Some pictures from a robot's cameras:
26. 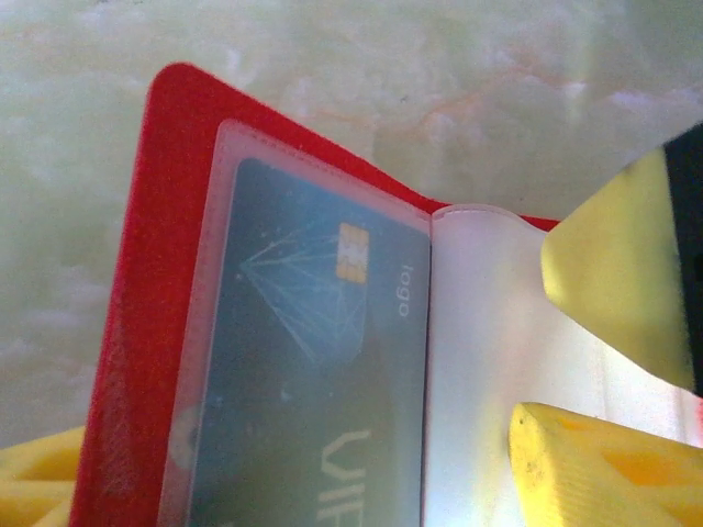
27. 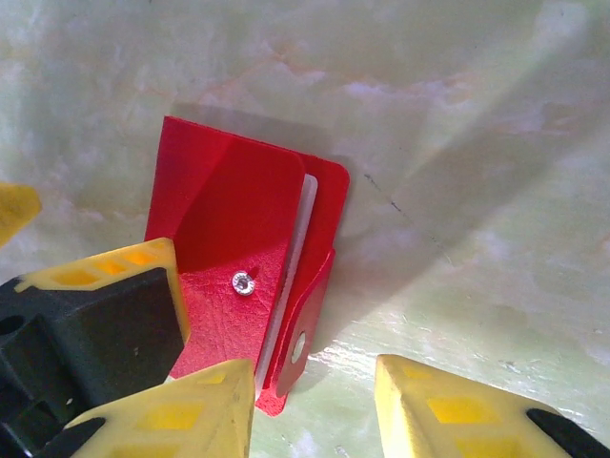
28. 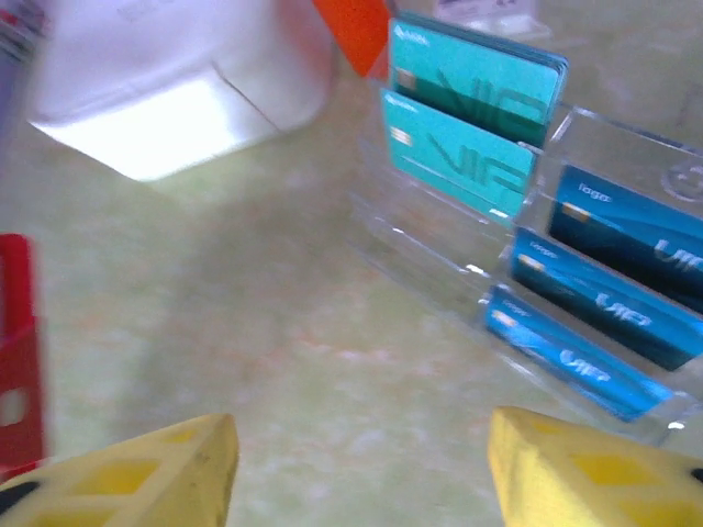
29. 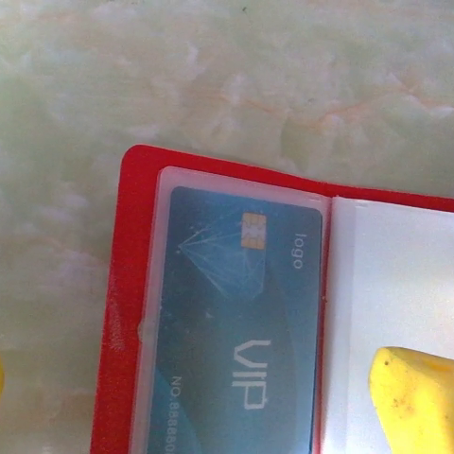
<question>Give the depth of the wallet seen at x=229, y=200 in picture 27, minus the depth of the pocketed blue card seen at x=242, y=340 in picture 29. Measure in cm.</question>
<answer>3.3</answer>
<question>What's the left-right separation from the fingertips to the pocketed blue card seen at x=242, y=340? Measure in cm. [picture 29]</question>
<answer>right by 1.7</answer>
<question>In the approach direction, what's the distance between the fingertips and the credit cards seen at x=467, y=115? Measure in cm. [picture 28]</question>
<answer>14.5</answer>
